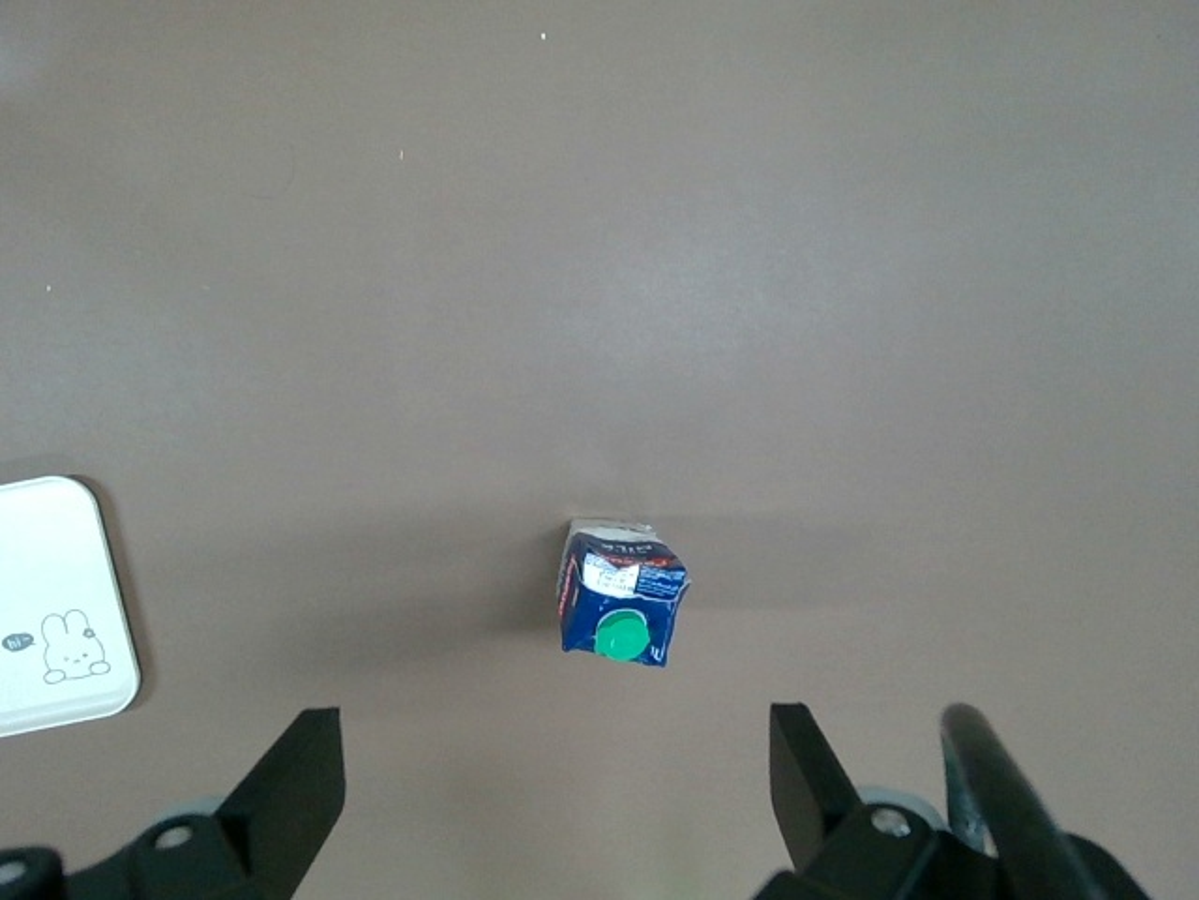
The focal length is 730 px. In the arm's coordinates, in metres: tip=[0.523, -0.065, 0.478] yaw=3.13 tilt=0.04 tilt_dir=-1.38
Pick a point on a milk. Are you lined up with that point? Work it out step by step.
Milk: at (622, 608)
Spot straight below the gripper: (591, 479)
Offset right in the picture: about 0.022 m
Offset up in the picture: about -0.058 m
Picture right, in the arm's axes = (cos(yaw), sin(yaw)) = (cos(3.13), sin(3.13)) = (-1.000, 0.012)
Picture up, in the arm's axes = (-sin(yaw), cos(yaw)) = (-0.012, -1.000)
Move = offset right * picture right + offset up * picture up = 0.022 * (-1.000, 0.012) + (-0.058) * (-0.012, -1.000) = (-0.021, 0.058) m
Goal = tip + move = (0.523, -0.065) + (-0.021, 0.058) = (0.502, -0.007) m
Length of the move = sqrt((-0.021)^2 + 0.058^2) = 0.062 m
Lined up (within 0.02 m)? 0.062 >= 0.02, so no
